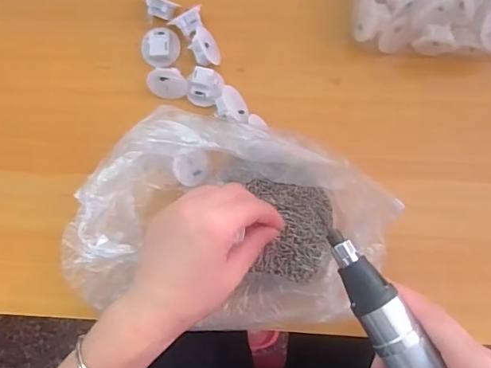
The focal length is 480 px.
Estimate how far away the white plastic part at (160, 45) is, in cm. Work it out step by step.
Edges: (160, 26), (160, 68)
Real size ≈ 3.4 cm
Size in pixels = 68 − 26 = 42 px
Depth = focal length × real size ÷ size in pixels = 480 × 3.4 ÷ 42 = 38.9 cm
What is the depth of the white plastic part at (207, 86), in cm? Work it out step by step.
Edges: (204, 67), (205, 107)
Real size ≈ 3.3 cm
Size in pixels = √((205 − 204)² + (107 − 67)²) = 40 px
Depth = focal length × real size ÷ size in pixels = 480 × 3.3 ÷ 40 = 39.6 cm
